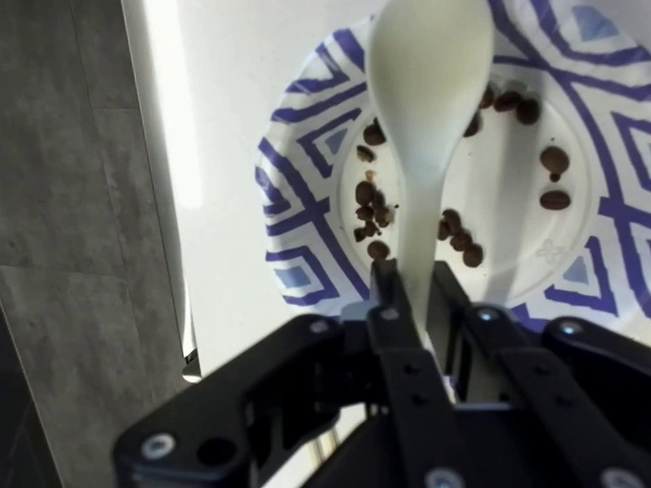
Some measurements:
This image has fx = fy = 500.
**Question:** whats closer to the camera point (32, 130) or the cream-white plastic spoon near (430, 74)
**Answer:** the cream-white plastic spoon near (430, 74)

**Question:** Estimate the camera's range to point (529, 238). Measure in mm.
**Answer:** approximately 203 millimetres

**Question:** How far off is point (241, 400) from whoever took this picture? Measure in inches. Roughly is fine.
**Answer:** approximately 4 inches

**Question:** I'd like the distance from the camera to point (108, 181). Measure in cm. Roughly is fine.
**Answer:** approximately 130 centimetres

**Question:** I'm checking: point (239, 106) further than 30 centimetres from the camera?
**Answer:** no

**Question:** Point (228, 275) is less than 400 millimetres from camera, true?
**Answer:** yes

